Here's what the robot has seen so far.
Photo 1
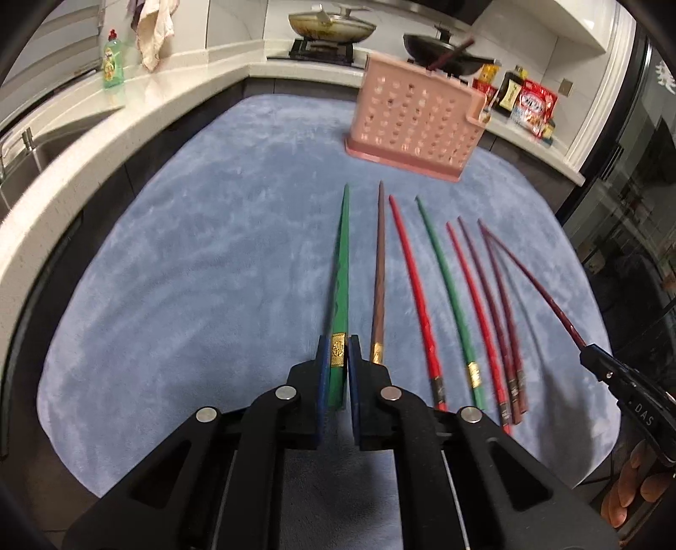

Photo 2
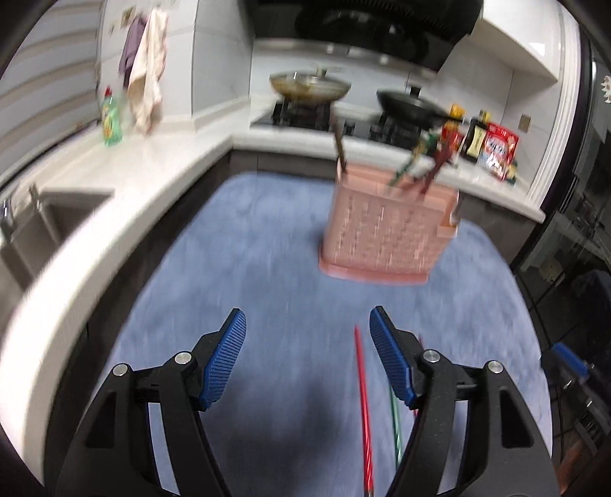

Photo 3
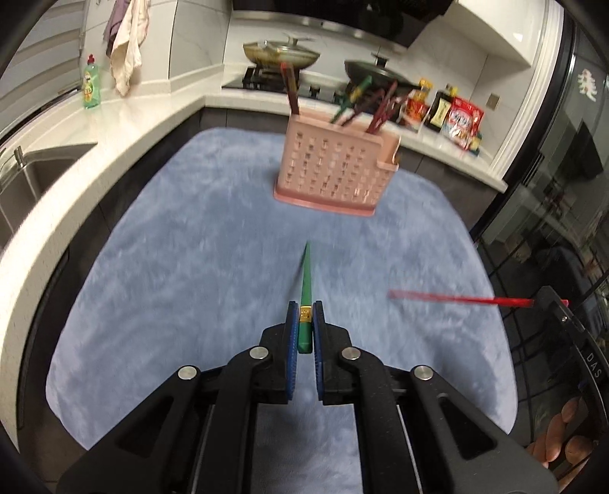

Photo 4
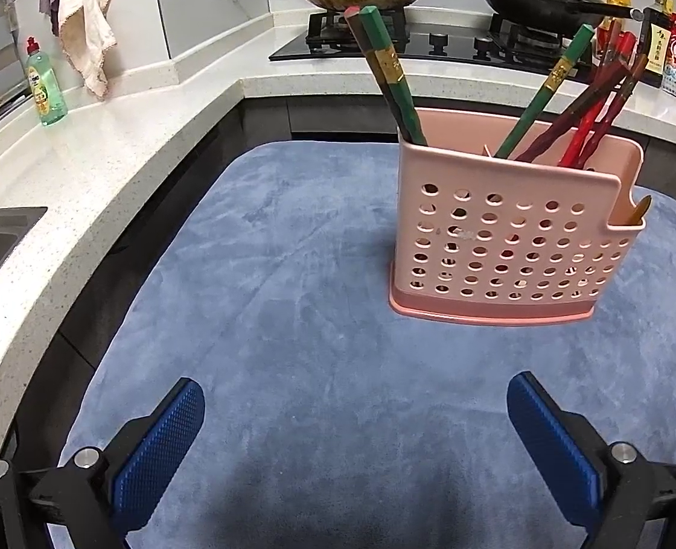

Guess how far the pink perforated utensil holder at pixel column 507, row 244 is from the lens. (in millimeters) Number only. 219
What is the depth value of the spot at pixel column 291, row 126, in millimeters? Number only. 644
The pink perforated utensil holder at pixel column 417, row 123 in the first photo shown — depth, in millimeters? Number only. 285
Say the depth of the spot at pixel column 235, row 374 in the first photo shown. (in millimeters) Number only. 144
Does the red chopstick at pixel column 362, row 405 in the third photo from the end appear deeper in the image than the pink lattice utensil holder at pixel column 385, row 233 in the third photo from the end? no
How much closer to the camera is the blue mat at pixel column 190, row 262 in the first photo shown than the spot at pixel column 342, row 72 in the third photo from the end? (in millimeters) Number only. 719
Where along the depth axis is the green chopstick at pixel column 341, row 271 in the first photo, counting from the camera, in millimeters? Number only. 187
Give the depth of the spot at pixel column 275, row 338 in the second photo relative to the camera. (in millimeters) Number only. 252
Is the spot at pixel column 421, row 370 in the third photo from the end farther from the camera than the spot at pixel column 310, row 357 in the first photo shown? no
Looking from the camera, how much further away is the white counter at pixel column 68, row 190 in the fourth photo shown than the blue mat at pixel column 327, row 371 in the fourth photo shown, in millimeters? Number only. 109
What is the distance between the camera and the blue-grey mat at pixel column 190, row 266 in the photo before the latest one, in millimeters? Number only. 261
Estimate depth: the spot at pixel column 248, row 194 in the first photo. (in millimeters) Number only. 241
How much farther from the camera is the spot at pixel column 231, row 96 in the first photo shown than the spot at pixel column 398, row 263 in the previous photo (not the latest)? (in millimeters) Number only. 155
